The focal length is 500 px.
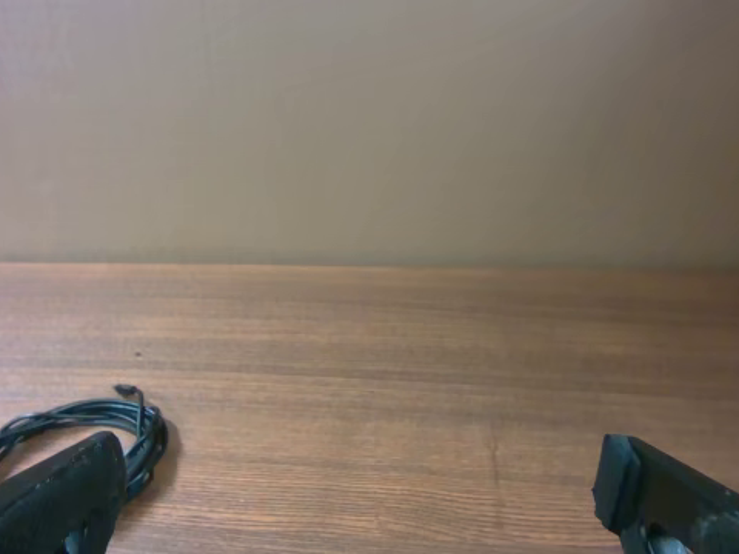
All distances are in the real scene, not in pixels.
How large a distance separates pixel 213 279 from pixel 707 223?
0.608 metres

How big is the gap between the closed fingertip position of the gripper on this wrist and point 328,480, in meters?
0.255

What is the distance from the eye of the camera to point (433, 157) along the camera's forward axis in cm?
59.1

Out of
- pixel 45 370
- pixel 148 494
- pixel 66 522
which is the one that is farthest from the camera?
pixel 45 370

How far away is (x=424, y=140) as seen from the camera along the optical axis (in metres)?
0.584

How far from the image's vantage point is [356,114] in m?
0.576

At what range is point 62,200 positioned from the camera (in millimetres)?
638

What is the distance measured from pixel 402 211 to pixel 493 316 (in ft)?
0.596

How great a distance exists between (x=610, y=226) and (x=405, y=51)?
1.066ft

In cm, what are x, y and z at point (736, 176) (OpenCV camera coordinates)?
(43.0, -11.8, 57.9)

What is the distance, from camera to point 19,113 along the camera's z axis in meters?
0.594

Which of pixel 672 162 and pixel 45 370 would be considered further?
pixel 672 162

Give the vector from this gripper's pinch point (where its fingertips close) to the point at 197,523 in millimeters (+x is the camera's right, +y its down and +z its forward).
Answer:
(-104, 115, 206)

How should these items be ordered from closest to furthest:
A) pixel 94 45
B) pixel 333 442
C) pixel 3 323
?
1. pixel 333 442
2. pixel 3 323
3. pixel 94 45

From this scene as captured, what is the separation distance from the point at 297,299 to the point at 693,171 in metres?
0.483

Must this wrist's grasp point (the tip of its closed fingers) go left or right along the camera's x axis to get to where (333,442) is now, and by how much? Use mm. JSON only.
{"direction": "left", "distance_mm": 26}

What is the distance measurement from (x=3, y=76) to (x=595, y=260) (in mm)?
748

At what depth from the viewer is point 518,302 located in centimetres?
54.6

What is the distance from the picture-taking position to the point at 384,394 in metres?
0.408

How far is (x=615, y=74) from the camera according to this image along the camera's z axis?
0.542 metres

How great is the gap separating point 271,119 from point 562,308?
15.39 inches

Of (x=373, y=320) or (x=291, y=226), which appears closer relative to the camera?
(x=373, y=320)

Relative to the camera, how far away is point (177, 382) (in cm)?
42.7

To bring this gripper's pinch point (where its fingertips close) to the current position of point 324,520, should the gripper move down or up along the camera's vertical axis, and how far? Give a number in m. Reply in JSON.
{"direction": "down", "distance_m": 0.113}

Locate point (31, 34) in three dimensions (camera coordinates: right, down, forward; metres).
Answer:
(-0.381, -0.274, 0.557)

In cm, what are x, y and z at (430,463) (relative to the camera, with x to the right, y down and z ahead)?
(4.2, 12.8, 34.1)
